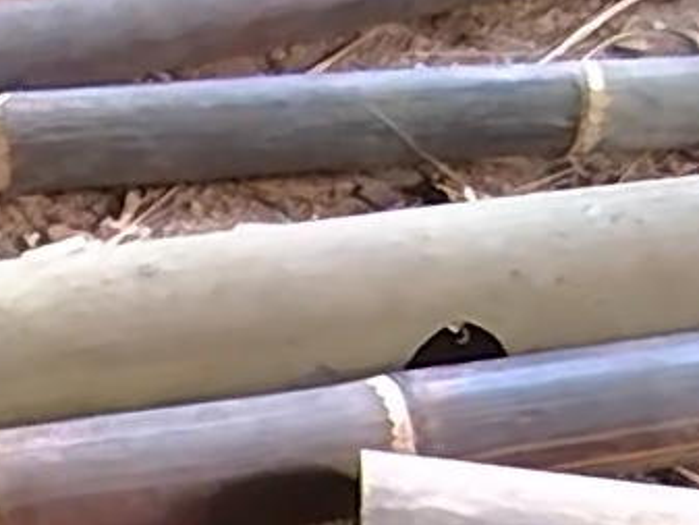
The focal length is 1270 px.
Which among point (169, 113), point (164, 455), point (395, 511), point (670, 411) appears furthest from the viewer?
point (169, 113)

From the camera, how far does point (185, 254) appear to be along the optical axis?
551 mm

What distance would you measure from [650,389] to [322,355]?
14.5cm

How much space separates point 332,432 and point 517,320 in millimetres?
110

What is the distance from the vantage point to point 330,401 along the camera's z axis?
20.95 inches

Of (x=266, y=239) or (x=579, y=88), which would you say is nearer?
(x=266, y=239)

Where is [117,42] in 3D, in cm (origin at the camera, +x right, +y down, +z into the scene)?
(-13.6, -12.8, 74.5)

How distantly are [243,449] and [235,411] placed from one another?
0.021 metres

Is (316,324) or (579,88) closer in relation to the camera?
(316,324)

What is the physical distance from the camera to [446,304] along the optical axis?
0.559 meters

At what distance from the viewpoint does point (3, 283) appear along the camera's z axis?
0.526 metres

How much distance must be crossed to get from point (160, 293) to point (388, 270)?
101 millimetres

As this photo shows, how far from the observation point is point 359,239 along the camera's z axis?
0.574 m

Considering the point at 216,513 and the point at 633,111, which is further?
the point at 633,111

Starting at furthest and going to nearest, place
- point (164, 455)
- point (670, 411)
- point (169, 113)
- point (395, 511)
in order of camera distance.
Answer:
point (169, 113), point (670, 411), point (164, 455), point (395, 511)

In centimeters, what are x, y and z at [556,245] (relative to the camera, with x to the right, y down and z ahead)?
(9.4, -0.7, 57.8)

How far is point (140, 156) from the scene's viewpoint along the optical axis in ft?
2.258

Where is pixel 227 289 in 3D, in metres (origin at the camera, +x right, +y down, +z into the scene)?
(-0.053, 0.012, 0.549)

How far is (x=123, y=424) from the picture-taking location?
511 mm

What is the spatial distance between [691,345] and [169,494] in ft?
0.822

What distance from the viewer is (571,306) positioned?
22.99 inches

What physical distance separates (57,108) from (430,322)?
264mm

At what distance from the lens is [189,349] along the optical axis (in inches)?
21.11
